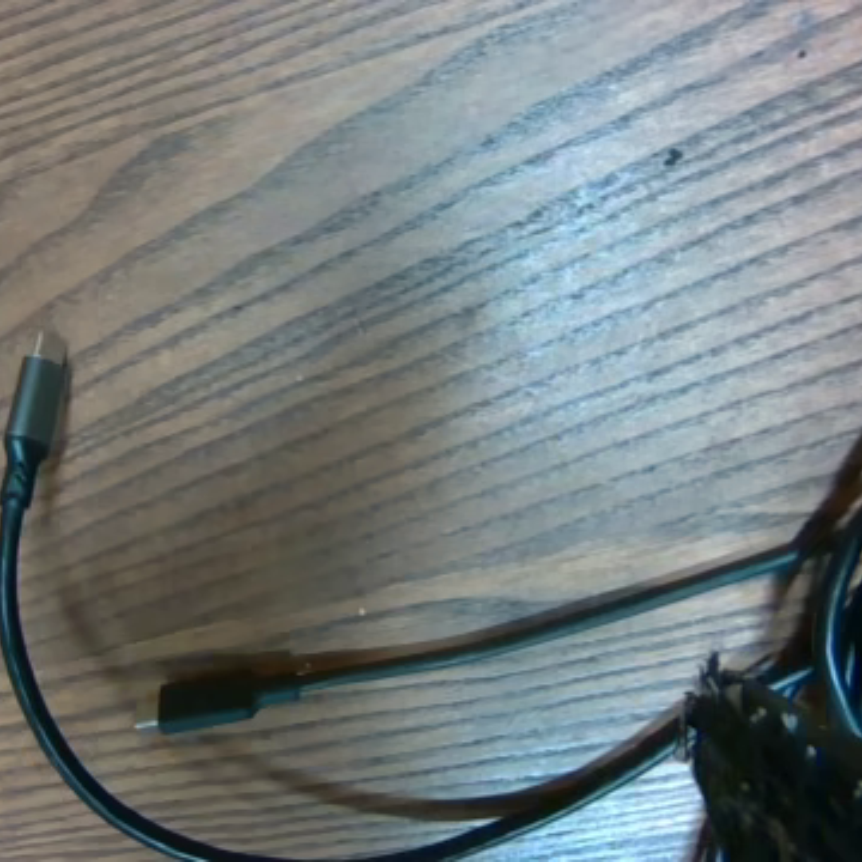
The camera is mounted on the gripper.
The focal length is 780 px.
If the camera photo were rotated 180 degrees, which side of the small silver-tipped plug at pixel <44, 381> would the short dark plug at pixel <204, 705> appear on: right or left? Left.
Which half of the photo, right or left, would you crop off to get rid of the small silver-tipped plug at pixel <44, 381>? Left.
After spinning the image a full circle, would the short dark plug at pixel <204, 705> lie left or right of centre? Left.
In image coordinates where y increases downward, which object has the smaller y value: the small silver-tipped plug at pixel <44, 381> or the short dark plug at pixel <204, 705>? The small silver-tipped plug.
